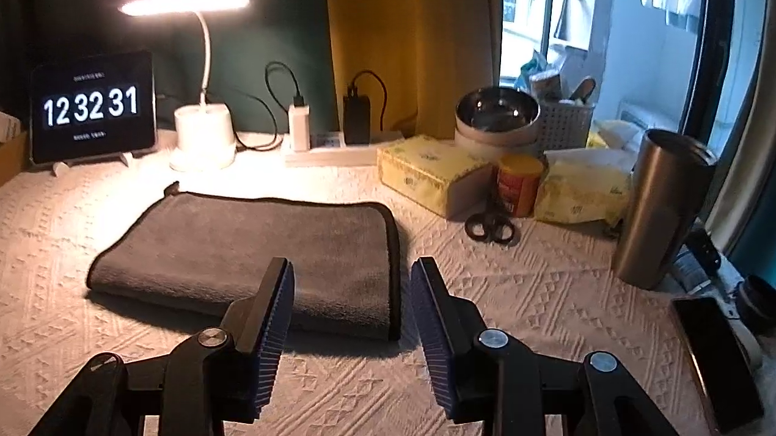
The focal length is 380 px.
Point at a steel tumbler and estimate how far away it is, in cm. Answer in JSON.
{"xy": [674, 169], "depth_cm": 24.5}
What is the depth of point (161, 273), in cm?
30.9
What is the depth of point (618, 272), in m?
0.318
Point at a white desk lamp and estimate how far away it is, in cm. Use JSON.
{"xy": [205, 134], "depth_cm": 55.5}
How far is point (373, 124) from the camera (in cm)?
60.8
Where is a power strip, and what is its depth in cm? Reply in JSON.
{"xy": [327, 147], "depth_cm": 56.0}
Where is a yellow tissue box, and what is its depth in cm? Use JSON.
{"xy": [436, 174], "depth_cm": 42.8}
